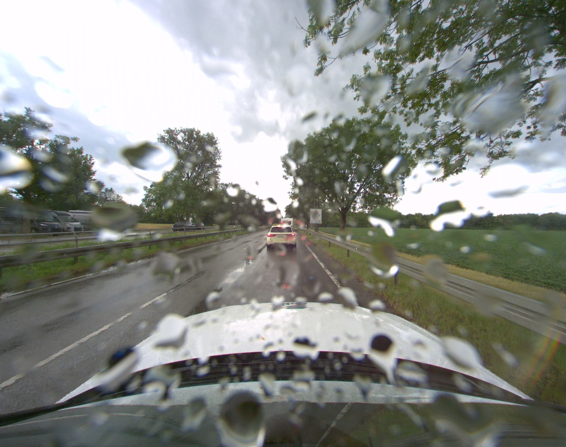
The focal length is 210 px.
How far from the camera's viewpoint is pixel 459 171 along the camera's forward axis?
27.4 ft

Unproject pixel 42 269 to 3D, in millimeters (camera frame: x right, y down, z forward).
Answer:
(-7803, 1491, 6744)

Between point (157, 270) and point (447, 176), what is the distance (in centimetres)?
1065

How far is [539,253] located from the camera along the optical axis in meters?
18.8

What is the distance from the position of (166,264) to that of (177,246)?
5357 mm

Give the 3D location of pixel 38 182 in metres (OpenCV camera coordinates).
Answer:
(-19.17, -3.06, 16.35)

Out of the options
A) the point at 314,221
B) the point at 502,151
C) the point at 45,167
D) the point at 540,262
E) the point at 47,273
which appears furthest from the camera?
the point at 314,221

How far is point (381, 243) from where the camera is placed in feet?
92.9

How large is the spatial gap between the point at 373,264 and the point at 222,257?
6.37 m

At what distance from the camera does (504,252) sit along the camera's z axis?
19583mm

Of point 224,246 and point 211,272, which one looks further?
point 224,246

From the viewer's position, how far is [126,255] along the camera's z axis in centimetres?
942

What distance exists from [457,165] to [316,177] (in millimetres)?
11556

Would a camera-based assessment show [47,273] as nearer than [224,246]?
Yes

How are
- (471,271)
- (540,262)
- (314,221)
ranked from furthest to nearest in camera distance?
(314,221)
(540,262)
(471,271)

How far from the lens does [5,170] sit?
15.2 meters

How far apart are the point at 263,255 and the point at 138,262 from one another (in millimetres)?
5210

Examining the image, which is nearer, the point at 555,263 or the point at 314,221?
the point at 555,263

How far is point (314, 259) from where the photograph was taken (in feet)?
29.1

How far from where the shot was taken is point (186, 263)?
842 centimetres

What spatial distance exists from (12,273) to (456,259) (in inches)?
869

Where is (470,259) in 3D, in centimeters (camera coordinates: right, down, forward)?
(1282, 258, 1479)

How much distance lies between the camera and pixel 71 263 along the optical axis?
7.69m
